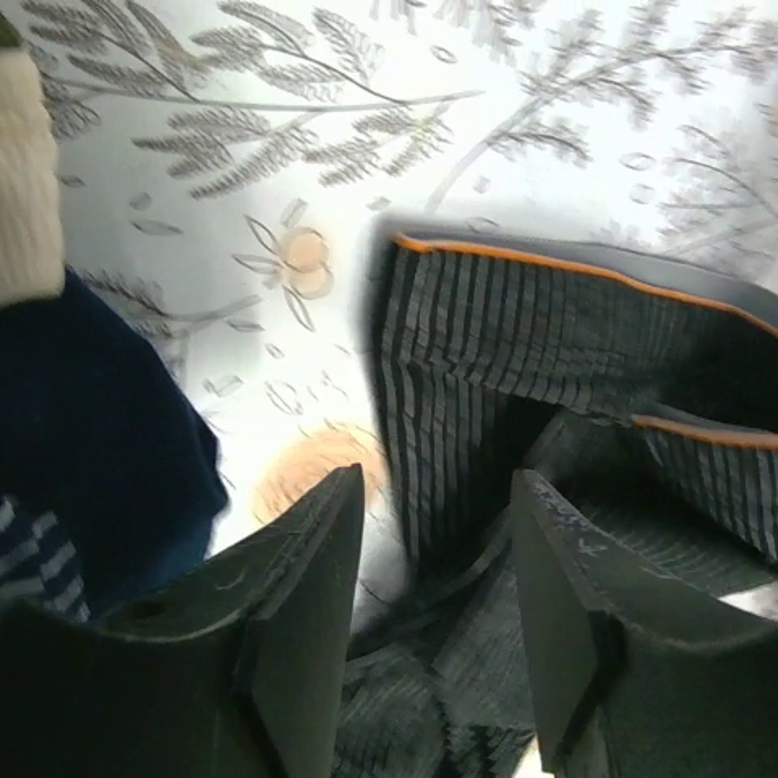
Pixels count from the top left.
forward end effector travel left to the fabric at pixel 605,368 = 6.2 centimeters.
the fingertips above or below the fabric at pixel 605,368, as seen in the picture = Below.
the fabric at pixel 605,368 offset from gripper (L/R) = Right: 5.1 centimeters.
